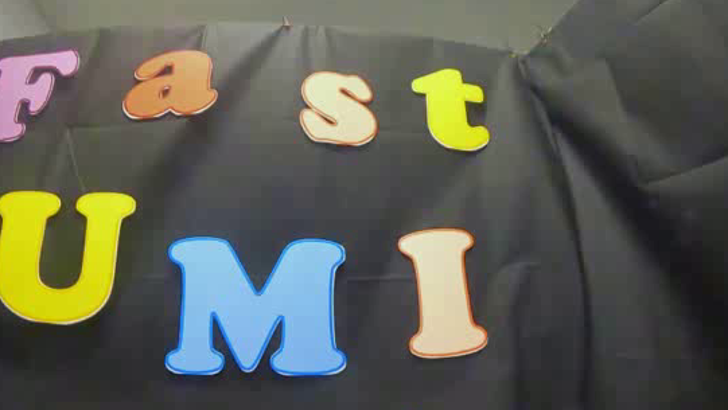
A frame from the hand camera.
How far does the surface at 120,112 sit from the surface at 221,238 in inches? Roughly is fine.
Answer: 18in
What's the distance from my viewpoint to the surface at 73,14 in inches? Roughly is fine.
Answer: 70in
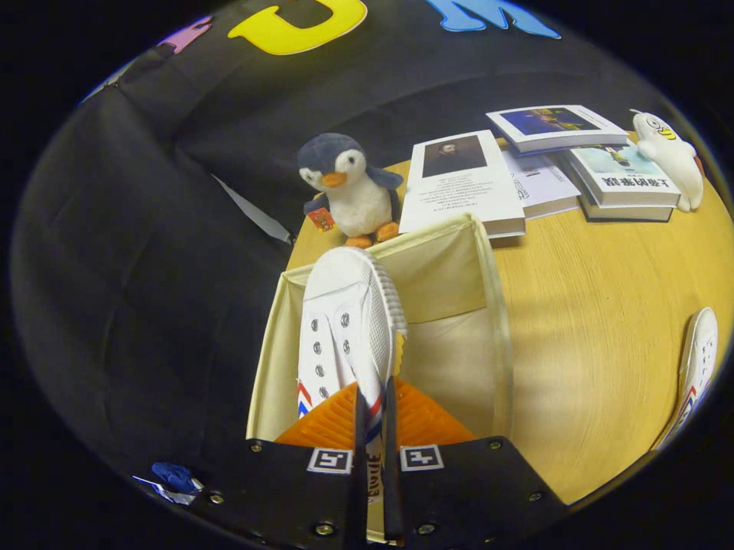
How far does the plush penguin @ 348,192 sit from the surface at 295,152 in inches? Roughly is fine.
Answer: 17in
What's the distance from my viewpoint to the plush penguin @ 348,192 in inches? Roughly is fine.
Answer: 15in
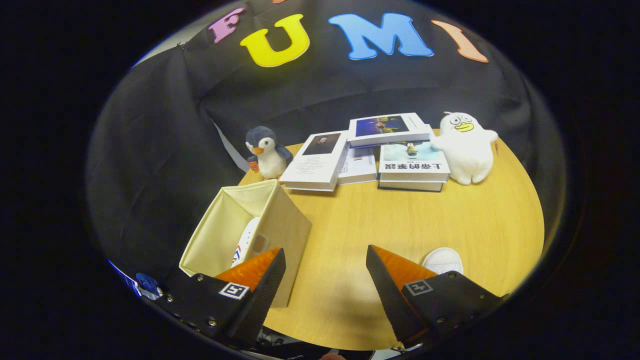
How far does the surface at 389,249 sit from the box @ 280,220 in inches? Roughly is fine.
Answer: 9in
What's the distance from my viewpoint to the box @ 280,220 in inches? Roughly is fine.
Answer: 11in
